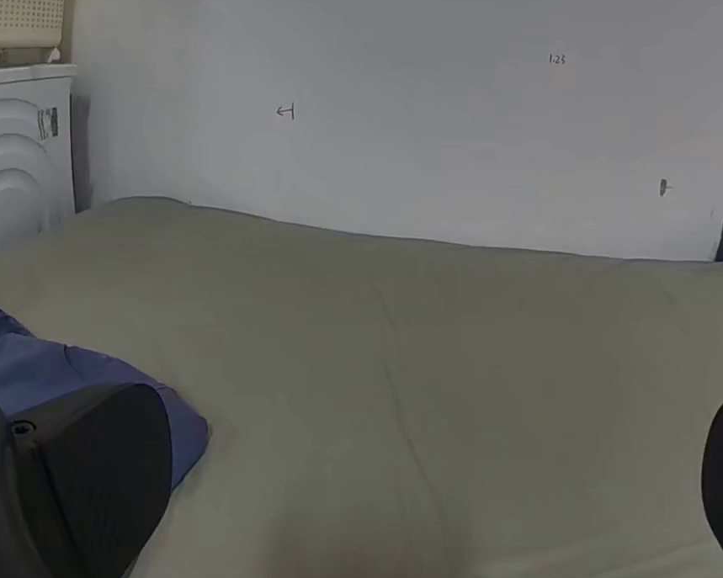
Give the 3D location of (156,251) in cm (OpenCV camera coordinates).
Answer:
(-41.0, -5.7, 90.9)

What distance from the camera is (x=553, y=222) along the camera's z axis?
111.9cm

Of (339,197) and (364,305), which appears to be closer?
(364,305)

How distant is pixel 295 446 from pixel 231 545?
13.8 centimetres

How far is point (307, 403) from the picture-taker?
0.562 m

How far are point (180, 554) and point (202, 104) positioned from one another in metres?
1.068

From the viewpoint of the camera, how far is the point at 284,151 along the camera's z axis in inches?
45.36

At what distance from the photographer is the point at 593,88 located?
0.964 m

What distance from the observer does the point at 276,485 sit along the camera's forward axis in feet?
1.469

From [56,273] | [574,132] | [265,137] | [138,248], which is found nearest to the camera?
[56,273]

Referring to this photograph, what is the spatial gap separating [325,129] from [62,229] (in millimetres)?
663

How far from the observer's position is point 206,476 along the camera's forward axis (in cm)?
44.7

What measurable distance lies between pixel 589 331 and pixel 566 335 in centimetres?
4.7

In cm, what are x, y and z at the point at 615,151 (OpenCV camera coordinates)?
(62.2, -31.8, 101.9)

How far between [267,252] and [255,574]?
69.8cm

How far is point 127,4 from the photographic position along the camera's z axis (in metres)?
1.056

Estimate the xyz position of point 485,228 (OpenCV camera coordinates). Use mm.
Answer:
(306, -146, 1151)

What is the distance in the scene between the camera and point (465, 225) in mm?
1156

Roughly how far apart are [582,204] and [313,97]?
721 mm

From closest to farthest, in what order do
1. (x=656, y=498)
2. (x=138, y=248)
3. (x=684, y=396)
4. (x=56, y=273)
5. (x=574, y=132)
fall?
(x=656, y=498) < (x=684, y=396) < (x=56, y=273) < (x=138, y=248) < (x=574, y=132)

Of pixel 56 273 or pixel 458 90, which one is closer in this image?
pixel 56 273

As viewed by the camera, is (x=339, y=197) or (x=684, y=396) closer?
(x=684, y=396)

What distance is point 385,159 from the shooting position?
111.9cm
